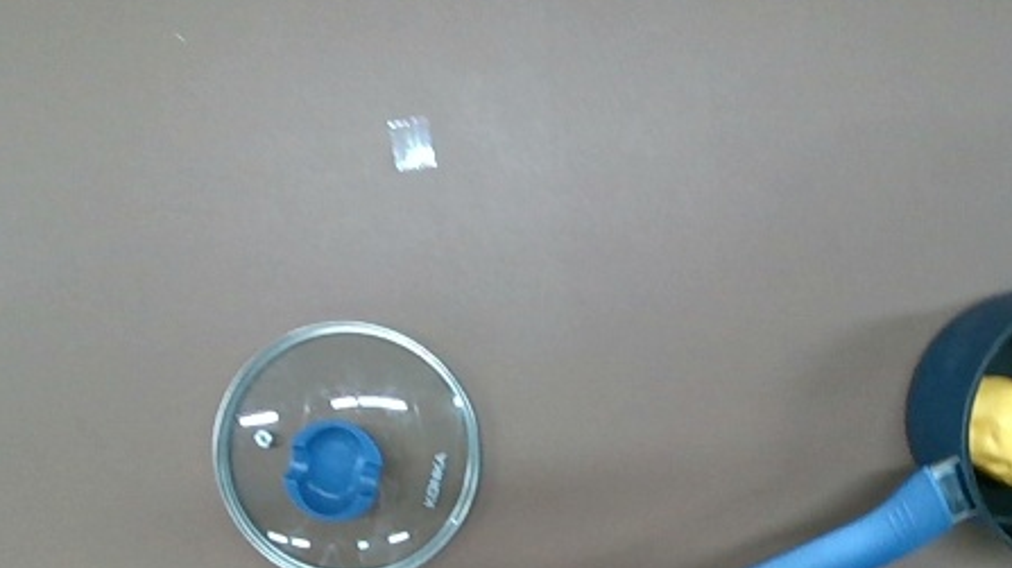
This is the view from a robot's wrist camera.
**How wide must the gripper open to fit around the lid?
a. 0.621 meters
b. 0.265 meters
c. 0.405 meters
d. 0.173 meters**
d

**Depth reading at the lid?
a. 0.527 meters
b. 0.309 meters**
a

